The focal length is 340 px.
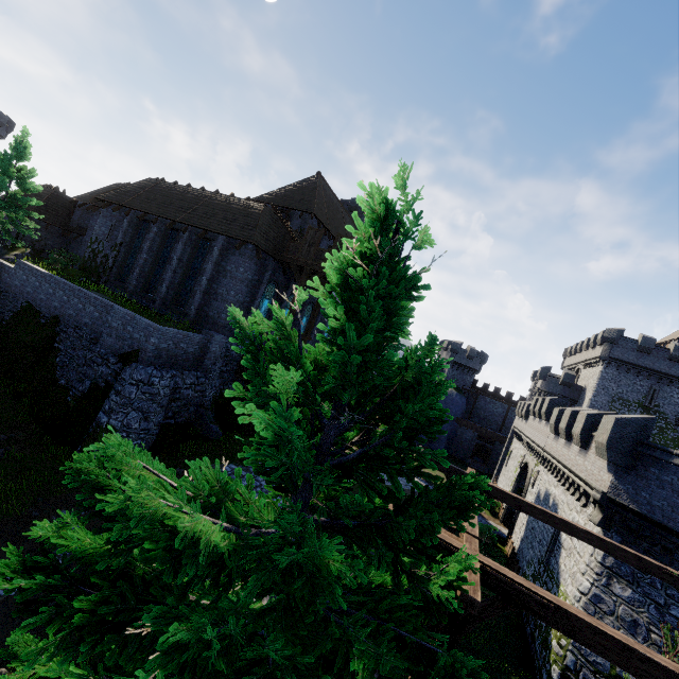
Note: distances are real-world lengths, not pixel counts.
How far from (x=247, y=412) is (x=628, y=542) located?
1721 centimetres

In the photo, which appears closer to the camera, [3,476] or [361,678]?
[361,678]

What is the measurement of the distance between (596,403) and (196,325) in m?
45.1

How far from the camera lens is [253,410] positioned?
7.08ft

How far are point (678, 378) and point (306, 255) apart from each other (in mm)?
44592

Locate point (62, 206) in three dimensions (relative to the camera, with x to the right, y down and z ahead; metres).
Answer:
(-26.25, -12.60, 32.12)

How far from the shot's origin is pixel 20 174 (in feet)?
81.6

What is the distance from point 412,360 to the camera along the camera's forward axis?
11.8 ft

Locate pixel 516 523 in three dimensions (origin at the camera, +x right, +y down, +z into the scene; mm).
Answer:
(13910, 14495, 26734)

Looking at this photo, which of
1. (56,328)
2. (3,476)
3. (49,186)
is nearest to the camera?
(3,476)

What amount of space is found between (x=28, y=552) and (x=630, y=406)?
5224cm

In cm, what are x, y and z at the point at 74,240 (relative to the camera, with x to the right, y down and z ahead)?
(-2495, -935, 3200)

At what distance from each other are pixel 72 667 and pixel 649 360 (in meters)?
52.5

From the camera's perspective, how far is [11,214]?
82.5 feet

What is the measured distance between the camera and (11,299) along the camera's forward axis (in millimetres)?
20609

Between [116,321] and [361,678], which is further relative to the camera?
[116,321]

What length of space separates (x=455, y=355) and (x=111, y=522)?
58793mm

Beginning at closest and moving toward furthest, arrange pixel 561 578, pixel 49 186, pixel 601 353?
pixel 561 578
pixel 49 186
pixel 601 353

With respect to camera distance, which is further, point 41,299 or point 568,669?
point 41,299

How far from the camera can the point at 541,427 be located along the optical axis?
92.1ft

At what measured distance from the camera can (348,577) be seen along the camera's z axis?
2.03 metres

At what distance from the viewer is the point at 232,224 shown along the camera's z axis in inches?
840

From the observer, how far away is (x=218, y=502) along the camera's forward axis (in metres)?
2.68
